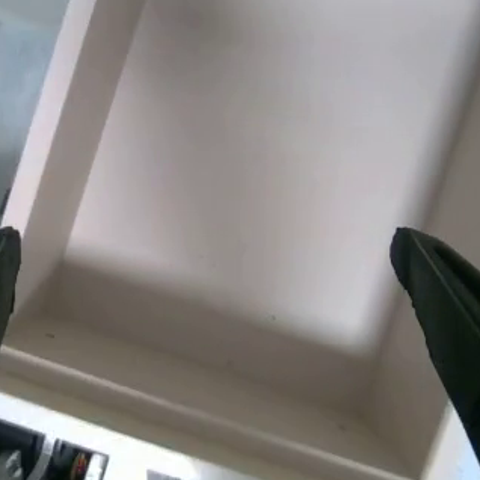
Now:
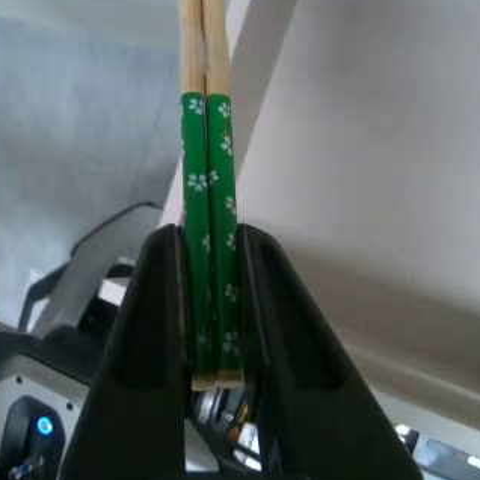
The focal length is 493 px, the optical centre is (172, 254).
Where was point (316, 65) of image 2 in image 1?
[169, 67]
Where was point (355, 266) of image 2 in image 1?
[213, 299]
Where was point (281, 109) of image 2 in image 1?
[130, 116]
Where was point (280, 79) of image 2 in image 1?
[128, 80]
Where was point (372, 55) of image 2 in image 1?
[230, 62]
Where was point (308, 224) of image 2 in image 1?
[162, 252]
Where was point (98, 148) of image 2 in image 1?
out of view
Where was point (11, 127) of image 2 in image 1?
out of view
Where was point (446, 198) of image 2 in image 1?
[303, 226]
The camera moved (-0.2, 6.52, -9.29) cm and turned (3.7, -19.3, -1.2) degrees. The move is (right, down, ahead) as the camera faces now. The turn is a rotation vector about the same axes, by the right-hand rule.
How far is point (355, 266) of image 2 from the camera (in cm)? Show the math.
In image 1: (213, 299)
Lens distortion: small
With the camera's turn undone = (213, 299) rotated by (-3.7, 19.3, 1.2) degrees = (392, 340)
Disparity in y = 340 - 266 = 74 px
Pixels from centre = 340 - 254 = 86 px
Depth = (focal length * move down - pixels from centre * move ahead) / disparity = (493 * 6.52 - 86 * (-9.29)) / 74 = (3214.36 - (-798.94)) / 74 = 4013.3 / 74 = 54.2 cm
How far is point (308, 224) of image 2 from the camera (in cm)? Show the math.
In image 1: (162, 252)
Lens distortion: small
With the camera's turn undone = (162, 252) rotated by (-3.7, 19.3, 1.2) degrees = (333, 287)
Disparity in y = 287 - 224 = 63 px
Pixels from centre = 287 - 254 = 33 px
Depth = (focal length * move down - pixels from centre * move ahead) / disparity = (493 * 6.52 - 33 * (-9.29)) / 63 = (3214.36 - (-306.57)) / 63 = 3520.93 / 63 = 55.9 cm
